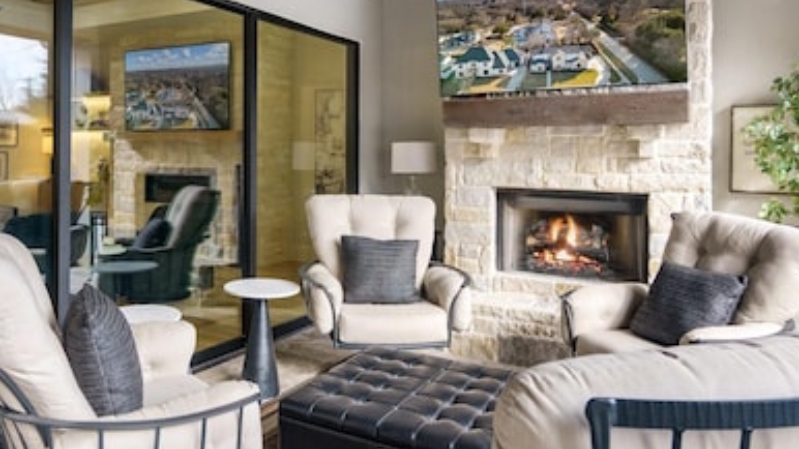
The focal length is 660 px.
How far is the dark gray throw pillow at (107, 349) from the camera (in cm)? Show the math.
Edge pixels: (83, 286), (122, 414)
Real span: about 37.3 cm
Span in the image = sqrt((122 - 83)^2 + (414 - 286)^2) = 134 px
Depth = focal length * real span / span in the image = 660 * 37.3 / 134 = 183.7 cm
